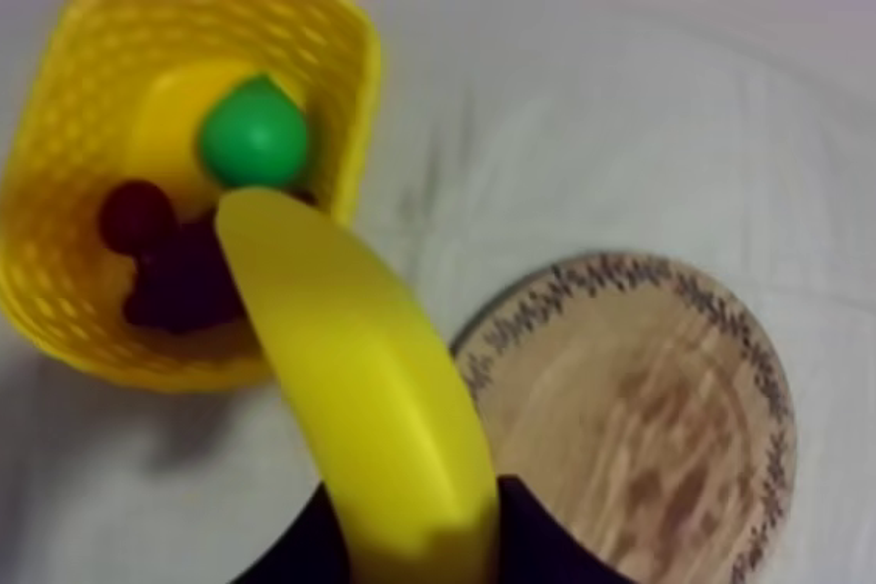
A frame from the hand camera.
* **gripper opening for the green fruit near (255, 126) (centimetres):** 6.3
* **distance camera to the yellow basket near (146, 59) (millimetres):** 320
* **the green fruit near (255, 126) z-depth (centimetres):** 32.6
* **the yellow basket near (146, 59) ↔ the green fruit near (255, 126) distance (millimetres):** 85
